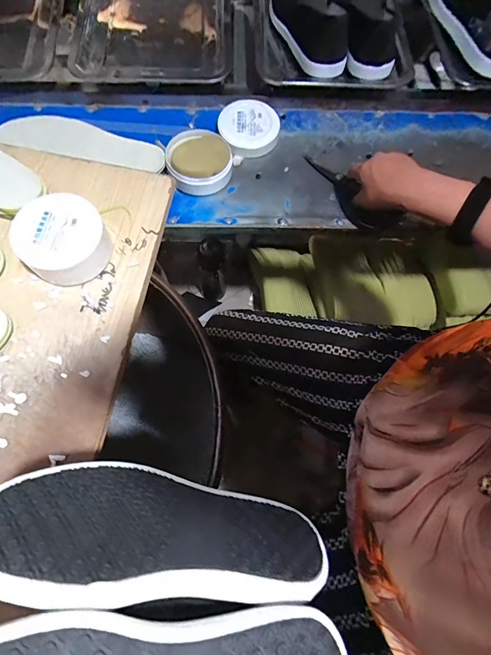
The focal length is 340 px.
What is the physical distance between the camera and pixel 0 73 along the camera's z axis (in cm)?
60.4

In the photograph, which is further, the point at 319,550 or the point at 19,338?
the point at 19,338

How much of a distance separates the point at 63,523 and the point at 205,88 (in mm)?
655

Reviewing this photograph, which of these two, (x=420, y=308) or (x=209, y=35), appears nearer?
(x=209, y=35)

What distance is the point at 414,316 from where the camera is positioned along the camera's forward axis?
2.989 feet

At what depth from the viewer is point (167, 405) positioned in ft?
2.790

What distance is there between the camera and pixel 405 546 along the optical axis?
23.0 centimetres

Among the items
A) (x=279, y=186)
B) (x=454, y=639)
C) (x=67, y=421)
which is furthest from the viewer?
(x=279, y=186)

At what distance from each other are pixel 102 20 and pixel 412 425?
2.830ft

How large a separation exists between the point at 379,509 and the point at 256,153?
544 mm

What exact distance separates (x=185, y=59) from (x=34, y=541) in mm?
747

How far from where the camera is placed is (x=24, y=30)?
62.3cm

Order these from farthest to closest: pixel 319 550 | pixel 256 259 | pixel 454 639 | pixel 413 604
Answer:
pixel 256 259
pixel 319 550
pixel 413 604
pixel 454 639

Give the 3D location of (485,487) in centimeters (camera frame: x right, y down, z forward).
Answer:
(14.9, 9.9, 21.2)

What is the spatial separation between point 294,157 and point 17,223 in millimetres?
435

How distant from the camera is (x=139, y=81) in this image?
59.2cm

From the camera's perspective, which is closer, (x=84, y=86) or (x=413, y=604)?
(x=413, y=604)

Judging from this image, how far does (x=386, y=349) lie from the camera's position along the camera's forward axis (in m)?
0.452

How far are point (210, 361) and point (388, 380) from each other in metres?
0.218

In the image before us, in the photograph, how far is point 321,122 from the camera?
62.6 centimetres

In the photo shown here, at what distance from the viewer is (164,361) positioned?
0.871 metres

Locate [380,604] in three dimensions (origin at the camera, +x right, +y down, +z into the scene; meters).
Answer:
(0.095, 0.195, 0.241)

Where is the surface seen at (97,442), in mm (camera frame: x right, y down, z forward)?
(-166, 129, 383)
